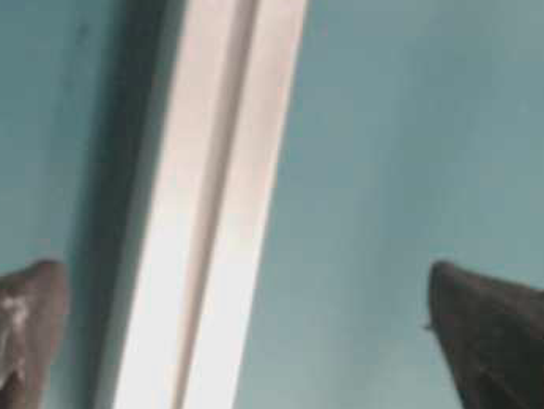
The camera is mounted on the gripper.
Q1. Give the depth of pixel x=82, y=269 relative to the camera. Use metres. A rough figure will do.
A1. 0.32 m

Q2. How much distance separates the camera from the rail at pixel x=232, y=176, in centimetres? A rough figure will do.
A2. 30 cm

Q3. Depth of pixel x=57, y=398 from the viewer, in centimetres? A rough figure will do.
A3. 32 cm

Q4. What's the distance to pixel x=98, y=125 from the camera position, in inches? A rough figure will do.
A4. 12 in

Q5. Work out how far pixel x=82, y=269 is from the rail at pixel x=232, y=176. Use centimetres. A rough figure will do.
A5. 6 cm

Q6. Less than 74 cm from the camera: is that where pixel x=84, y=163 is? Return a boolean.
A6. True

